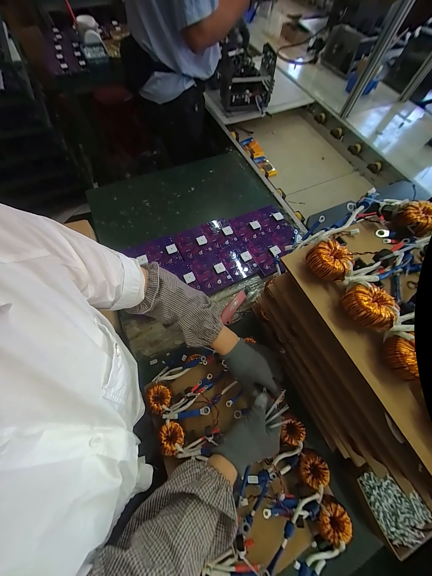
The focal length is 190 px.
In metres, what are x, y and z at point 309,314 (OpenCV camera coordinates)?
(0.173, 0.050, 0.348)

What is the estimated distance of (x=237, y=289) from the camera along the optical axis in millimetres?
609

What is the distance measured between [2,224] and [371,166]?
1358mm

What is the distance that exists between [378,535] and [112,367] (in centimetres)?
66.0

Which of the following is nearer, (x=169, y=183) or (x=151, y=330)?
(x=151, y=330)

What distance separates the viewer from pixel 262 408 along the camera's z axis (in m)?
0.335

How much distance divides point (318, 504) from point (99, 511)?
16.43 inches

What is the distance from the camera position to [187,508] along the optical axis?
24.2 centimetres

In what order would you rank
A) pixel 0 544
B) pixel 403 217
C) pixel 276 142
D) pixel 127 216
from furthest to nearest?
pixel 276 142 → pixel 127 216 → pixel 403 217 → pixel 0 544

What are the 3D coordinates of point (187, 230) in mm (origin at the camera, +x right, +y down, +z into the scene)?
(-101, -206, 672)

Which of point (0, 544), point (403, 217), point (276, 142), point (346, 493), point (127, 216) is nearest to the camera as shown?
point (0, 544)

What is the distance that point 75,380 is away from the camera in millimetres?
176

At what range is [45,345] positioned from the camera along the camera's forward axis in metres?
0.169

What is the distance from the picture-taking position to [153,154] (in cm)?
181.7

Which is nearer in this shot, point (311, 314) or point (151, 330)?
point (311, 314)

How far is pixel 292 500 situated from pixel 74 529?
40.9 centimetres

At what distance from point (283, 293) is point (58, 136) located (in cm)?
150.0

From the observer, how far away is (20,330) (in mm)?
157

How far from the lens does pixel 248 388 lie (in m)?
0.391

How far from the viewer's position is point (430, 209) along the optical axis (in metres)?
0.330

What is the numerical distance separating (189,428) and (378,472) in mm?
356

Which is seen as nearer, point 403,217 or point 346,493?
point 403,217

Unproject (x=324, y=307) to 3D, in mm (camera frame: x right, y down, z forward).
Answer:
(168, 31, 292)
